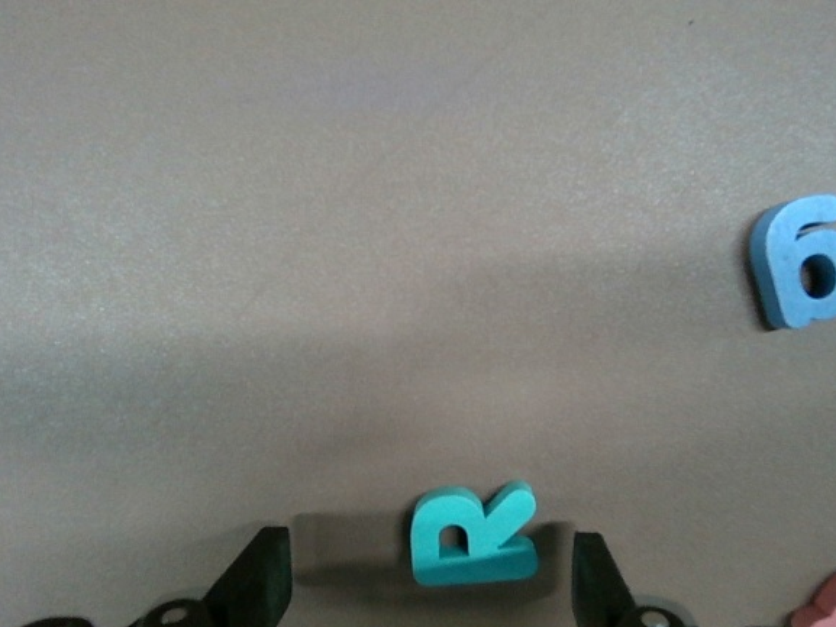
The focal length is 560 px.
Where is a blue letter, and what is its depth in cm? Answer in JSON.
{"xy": [786, 252], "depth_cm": 14.4}
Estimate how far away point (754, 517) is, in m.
0.160
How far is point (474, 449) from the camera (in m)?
0.154
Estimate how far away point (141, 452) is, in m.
0.149
